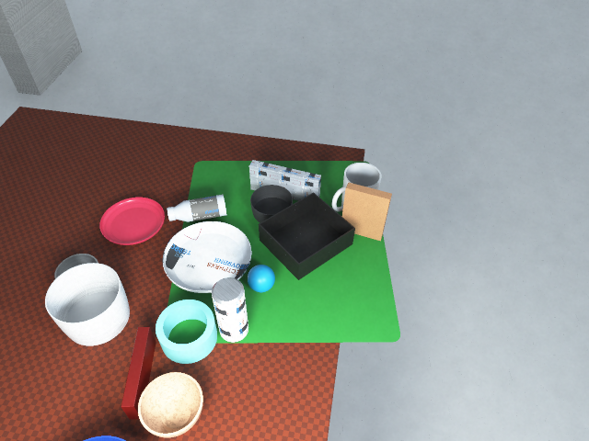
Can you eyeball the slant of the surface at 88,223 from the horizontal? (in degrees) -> 0
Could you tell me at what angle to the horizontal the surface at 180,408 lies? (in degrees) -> 0
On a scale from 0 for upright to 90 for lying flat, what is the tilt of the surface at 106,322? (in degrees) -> 1
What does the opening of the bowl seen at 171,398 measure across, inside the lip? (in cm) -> 9.1
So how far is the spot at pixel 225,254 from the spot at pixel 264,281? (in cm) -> 13.3
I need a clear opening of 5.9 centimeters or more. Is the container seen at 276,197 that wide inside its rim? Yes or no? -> yes
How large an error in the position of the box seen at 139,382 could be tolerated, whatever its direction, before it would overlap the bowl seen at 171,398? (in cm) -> 0.5
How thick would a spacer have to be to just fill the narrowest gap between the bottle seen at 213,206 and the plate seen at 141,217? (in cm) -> 0.9
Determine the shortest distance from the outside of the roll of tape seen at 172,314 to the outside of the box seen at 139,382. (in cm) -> 0.9
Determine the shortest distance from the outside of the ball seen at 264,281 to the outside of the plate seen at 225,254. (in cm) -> 1.2
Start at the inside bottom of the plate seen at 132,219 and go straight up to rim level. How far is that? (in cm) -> 1.4
